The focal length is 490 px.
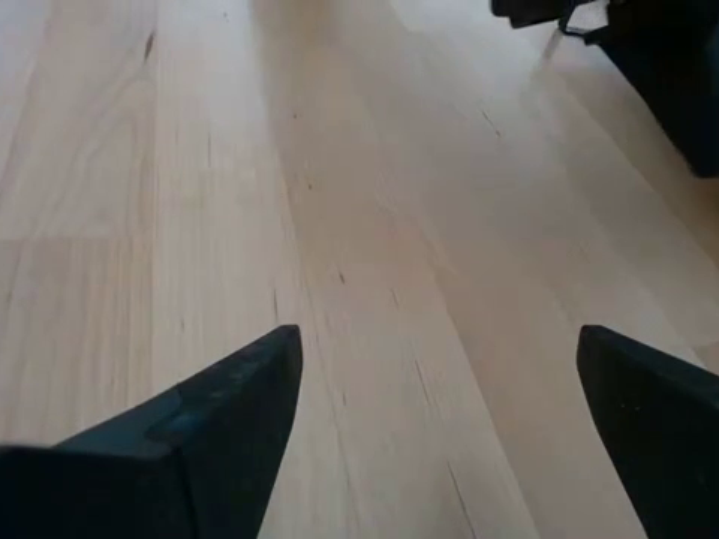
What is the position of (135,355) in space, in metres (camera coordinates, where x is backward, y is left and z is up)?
(-0.152, 0.067, -0.026)

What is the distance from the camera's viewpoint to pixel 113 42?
0.818 ft

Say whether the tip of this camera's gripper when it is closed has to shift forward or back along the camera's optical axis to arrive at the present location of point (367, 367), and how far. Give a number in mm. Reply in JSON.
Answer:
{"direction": "forward", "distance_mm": 53}

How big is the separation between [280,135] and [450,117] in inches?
3.68

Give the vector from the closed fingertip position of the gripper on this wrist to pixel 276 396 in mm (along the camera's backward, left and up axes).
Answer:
(17, 35, -4)

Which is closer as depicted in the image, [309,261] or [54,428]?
[54,428]

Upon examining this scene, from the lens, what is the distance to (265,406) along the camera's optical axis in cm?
8.6

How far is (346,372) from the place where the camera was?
0.159 meters

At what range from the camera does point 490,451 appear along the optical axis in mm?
148

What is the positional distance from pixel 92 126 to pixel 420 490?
7.52 inches

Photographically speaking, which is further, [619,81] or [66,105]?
[619,81]

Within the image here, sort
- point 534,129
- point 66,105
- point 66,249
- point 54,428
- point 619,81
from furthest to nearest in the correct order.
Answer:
1. point 619,81
2. point 534,129
3. point 66,105
4. point 66,249
5. point 54,428

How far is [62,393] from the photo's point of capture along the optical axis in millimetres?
143

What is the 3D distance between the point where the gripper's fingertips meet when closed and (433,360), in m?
0.060

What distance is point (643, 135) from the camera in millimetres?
282

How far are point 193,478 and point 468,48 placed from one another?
1.038 ft

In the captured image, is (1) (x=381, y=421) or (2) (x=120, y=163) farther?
(2) (x=120, y=163)

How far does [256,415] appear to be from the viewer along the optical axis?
3.24 inches

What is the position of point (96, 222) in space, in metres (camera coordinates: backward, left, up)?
(-0.181, 0.093, 0.017)

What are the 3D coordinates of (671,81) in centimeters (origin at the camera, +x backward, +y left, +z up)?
(-18.7, -12.7, 7.7)

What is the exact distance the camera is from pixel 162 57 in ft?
0.816

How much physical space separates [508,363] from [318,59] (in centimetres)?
19.8

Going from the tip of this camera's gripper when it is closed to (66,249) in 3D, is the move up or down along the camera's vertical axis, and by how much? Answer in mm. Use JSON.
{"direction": "up", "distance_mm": 26}

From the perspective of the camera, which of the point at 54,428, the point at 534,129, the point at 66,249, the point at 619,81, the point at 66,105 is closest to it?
the point at 54,428

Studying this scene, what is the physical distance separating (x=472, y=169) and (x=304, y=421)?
0.147m

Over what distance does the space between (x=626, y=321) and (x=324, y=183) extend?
13.8 centimetres

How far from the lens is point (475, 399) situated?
15.9 centimetres
